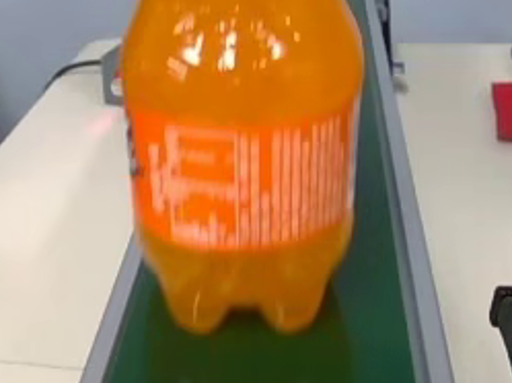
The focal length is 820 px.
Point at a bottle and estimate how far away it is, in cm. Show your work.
Location: (243, 56)
Endpoints: (124, 42), (360, 42)
Size in pixels = 360 - 124 = 236 px
Actual size ≈ 5.9 cm
Distance = focal length * actual size / size in pixels = 820 * 5.9 / 236 = 20.5 cm
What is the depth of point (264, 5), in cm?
19.0
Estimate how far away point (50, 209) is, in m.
0.46
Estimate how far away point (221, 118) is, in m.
0.19
